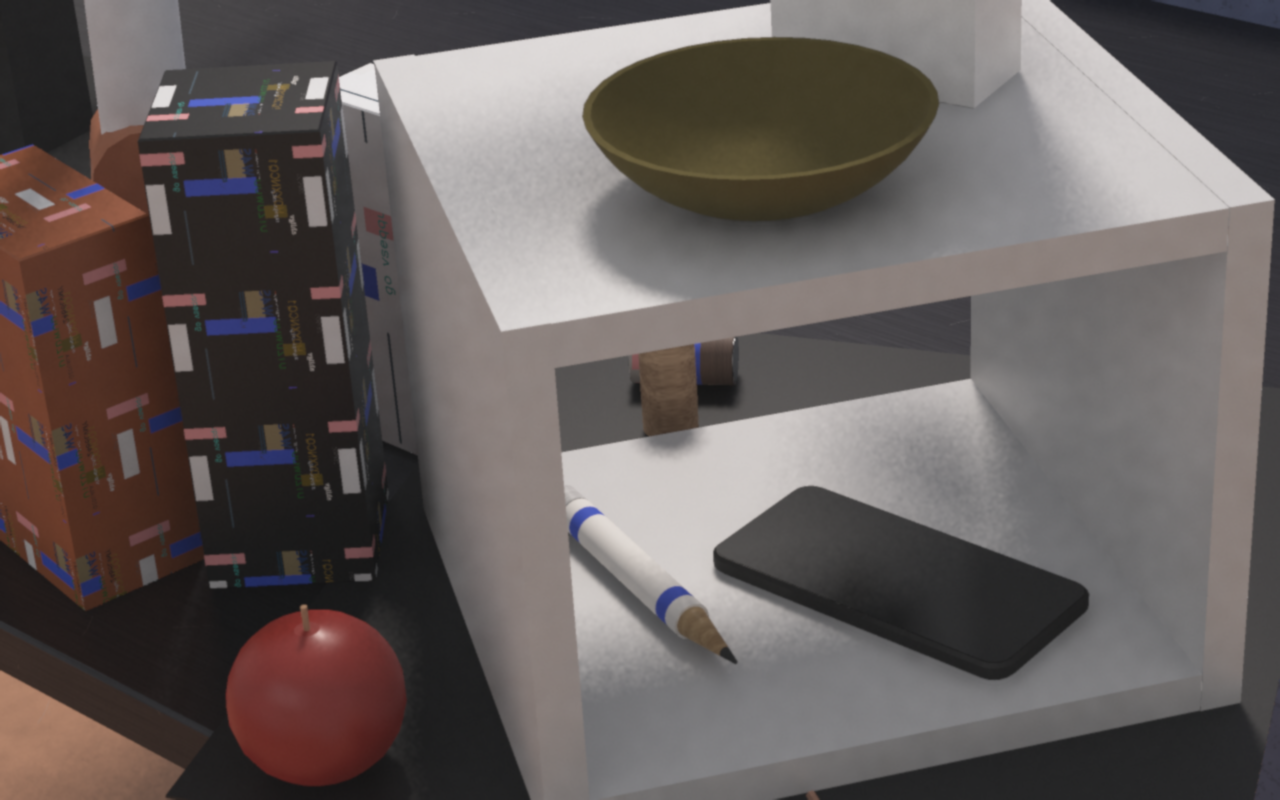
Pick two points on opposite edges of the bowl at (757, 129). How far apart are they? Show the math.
Physical span ≈ 12.0 cm
Edges: (586, 129), (928, 129)
Span in the image = 928 - 586 = 342 px
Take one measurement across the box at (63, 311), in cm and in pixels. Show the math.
Physical span ≈ 19.7 cm
Edges: (37, 147), (110, 600)
Span in the image = √((110 - 37)² + (600 - 147)²) = 459 px
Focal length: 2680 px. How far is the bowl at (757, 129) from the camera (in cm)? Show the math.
Distance = focal length · physical span / span in the image = 2680 · 12.0 / 342 = 94.0 cm
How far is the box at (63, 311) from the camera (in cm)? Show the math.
Distance = focal length · physical span / span in the image = 2680 · 19.7 / 459 = 115.0 cm
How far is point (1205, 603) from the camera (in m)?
1.01
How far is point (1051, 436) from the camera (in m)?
1.15
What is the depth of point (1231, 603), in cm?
101.6
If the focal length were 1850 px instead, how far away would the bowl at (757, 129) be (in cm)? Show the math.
Distance = focal length · physical span / span in the image = 1850 · 12.0 / 342 = 64.9 cm
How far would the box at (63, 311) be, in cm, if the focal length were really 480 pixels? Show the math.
Distance = focal length · physical span / span in the image = 480 · 19.7 / 459 = 20.6 cm
